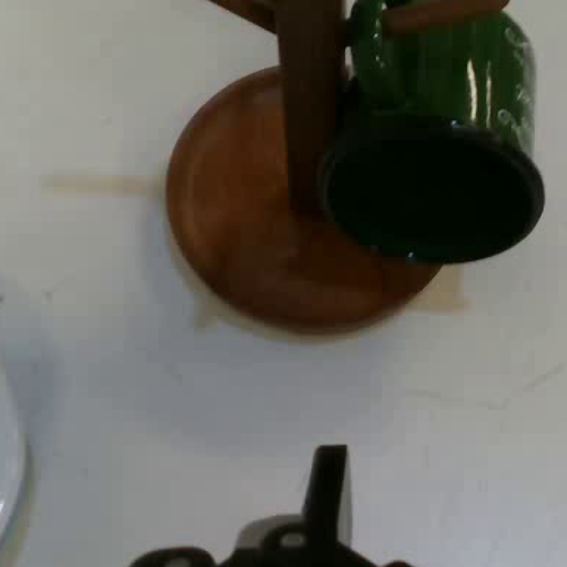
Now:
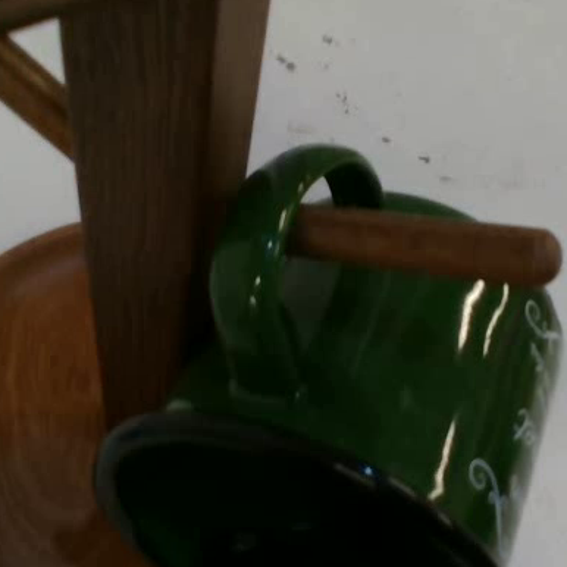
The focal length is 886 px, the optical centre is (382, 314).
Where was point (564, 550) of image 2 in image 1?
out of view
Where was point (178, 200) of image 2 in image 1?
[327, 28]
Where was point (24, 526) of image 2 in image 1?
[266, 265]
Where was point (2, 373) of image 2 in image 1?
[217, 191]
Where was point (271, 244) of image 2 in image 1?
[376, 35]
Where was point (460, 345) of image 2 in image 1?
[476, 59]
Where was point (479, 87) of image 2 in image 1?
out of view
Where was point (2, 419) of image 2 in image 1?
[228, 215]
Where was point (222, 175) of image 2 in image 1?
[342, 10]
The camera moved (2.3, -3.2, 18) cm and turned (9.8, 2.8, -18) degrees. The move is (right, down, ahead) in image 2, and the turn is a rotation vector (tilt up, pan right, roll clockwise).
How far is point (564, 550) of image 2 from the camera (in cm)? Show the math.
In image 1: out of view, so can't triangulate
Depth by eye ≈ 29.6 cm
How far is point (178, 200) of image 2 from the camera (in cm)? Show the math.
In image 1: (327, 28)
Lens distortion: small
With the camera's turn undone = (327, 28) rotated by (-9.8, -2.8, 18) degrees = (352, 176)
Disparity in x = 352 - 178 = 174 px
Pixels from centre = 352 - 382 = -30 px
Depth = (focal length · move right - pixels from centre · move ahead) / disparity = (886 · 2.3 - (-30) · 18) / 174 = (2037.8 - (-540)) / 174 = 2577.8 / 174 = 14.8 cm
